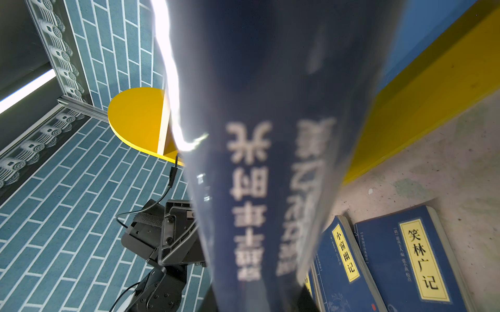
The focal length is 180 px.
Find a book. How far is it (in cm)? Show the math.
Position in the image: (410, 260)
Opposite edges: (376, 283), (452, 252)
Span in the image = √((452 − 376)² + (283 − 252)²) = 82 px
Real span ≈ 11.2 cm
Distance = focal length × real span / span in the image = 180 × 11.2 / 82 = 24.6 cm
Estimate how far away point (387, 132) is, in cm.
35.6
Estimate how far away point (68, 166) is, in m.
0.670
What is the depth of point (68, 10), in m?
0.537
